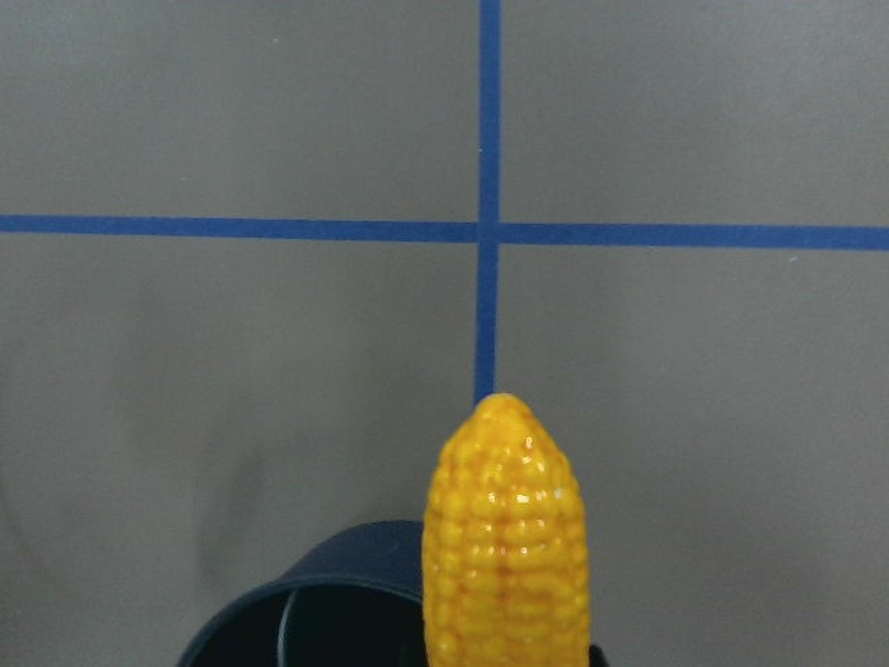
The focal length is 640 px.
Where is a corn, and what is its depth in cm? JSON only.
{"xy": [504, 524], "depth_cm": 12.6}
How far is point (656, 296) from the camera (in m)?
0.29
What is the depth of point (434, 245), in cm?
31.2
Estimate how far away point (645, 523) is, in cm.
29.7
